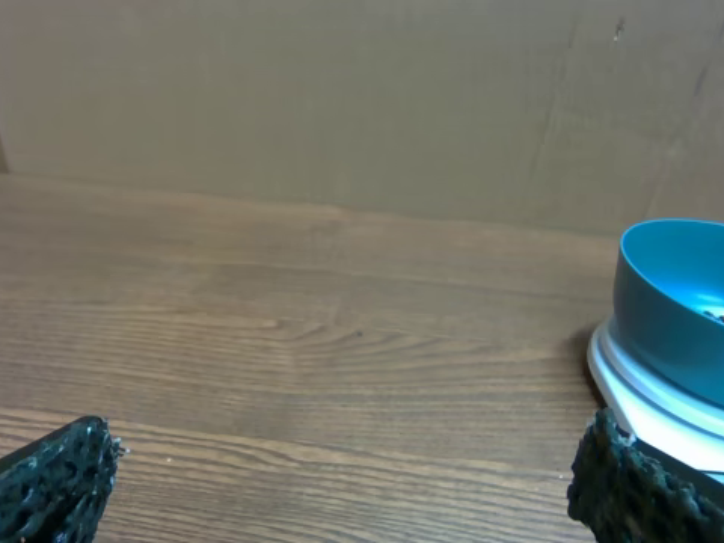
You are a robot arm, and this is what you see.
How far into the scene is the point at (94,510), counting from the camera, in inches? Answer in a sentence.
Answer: The point at (94,510) appears at a camera distance of 3.5 in.
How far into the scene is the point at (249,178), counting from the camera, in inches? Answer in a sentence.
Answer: The point at (249,178) appears at a camera distance of 24.3 in.
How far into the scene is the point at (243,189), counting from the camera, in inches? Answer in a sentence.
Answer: The point at (243,189) appears at a camera distance of 24.6 in.
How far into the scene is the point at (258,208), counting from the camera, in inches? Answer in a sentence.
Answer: The point at (258,208) appears at a camera distance of 23.5 in.
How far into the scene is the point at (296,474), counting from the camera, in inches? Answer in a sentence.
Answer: The point at (296,474) appears at a camera distance of 11.1 in.
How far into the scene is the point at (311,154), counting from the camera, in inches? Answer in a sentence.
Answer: The point at (311,154) appears at a camera distance of 23.4 in.
